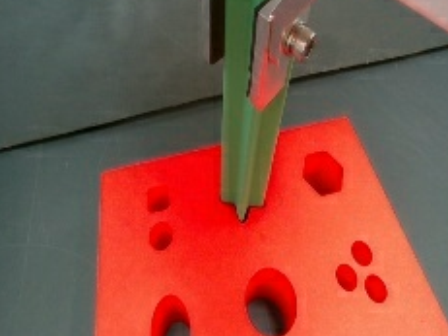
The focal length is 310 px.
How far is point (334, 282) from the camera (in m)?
0.21
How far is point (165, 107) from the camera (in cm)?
36.4
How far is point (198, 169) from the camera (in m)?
0.26
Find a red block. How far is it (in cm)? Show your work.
Position in the image: (328, 245)
Edges: (99, 246), (410, 246)
Size in pixels = 410 - 99 = 311 px
Physical size ~ 23.3 cm
Distance = focal length * physical size / size in pixels = 310 * 23.3 / 311 = 23.2 cm
